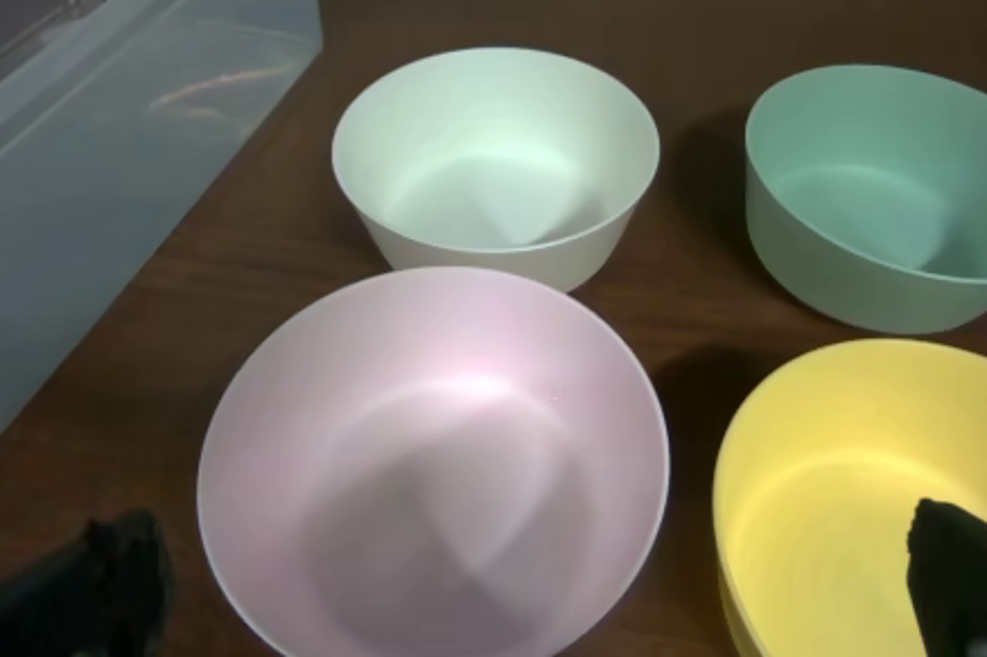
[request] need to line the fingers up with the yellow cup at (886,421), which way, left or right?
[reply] right
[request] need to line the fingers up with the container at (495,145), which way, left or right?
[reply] left
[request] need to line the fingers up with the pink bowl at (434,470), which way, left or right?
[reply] left
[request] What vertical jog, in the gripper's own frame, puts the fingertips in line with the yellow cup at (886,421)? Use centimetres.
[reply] down 6.5 cm
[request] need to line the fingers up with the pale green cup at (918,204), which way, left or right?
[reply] right
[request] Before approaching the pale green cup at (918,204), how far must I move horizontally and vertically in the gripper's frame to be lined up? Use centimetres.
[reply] right 17.2 cm, then down 3.1 cm
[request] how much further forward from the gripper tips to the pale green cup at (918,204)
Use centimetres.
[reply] ~23.3 cm
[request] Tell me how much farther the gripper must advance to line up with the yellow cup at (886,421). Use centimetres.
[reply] ~11.9 cm
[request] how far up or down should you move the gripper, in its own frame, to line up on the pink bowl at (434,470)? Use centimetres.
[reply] down 8.3 cm
